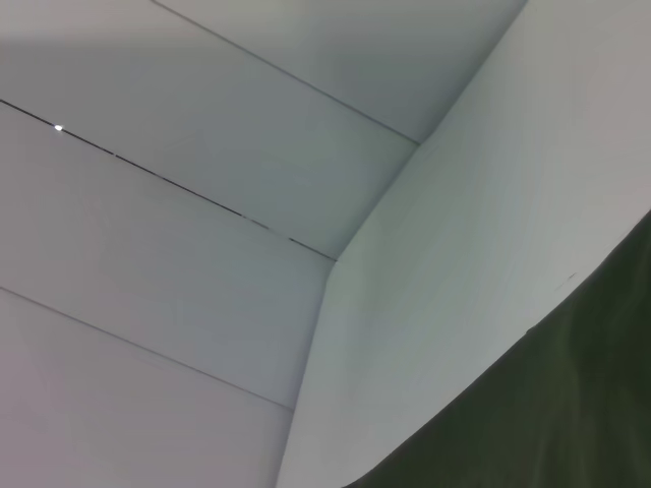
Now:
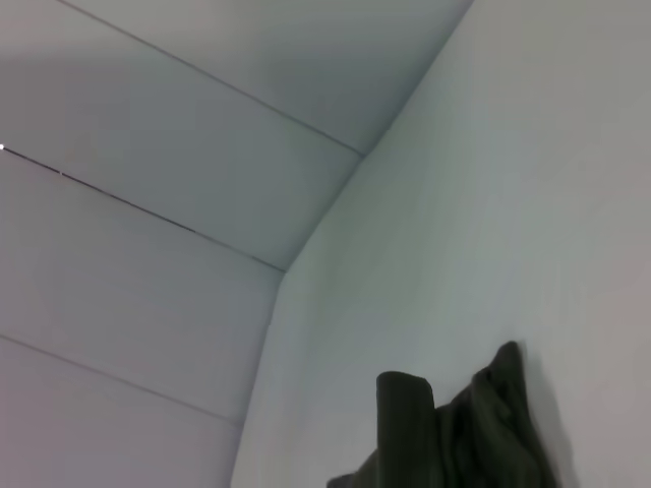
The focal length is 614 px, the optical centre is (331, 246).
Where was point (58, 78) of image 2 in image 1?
[121, 68]
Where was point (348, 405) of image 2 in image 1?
[403, 394]
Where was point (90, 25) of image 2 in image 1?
[152, 16]
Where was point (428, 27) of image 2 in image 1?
[489, 15]
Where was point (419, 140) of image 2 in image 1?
[478, 131]
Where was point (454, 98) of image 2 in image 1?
[516, 87]
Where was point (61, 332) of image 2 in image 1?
[122, 314]
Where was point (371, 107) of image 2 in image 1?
[428, 96]
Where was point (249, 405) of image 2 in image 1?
[300, 390]
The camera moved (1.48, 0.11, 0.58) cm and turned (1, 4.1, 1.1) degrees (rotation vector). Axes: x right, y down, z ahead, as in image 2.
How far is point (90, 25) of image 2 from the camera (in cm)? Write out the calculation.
In image 1: (152, 16)
Lens distortion: small
Corrected for the turn = (152, 16) rotated by (-1, -4.1, -1.1) degrees = (100, 27)
Parallax in x = 100 - 90 = 10 px
Pixels from centre = 100 - 331 = -231 px
Depth = (focal length * move right - pixels from centre * move ahead) / parallax = (614 * 1.48 - (-231) * 0.58) / 10 = (908.72 - (-133.98)) / 10 = 1042.7 / 10 = 104.3 cm
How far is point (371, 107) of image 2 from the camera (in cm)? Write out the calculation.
In image 1: (428, 96)
Lens distortion: small
Corrected for the turn = (428, 96) rotated by (-1, -4.1, -1.1) degrees = (380, 107)
Parallax in x = 380 - 371 = 9 px, too small to triangulate
Depth ~ 107.8 cm
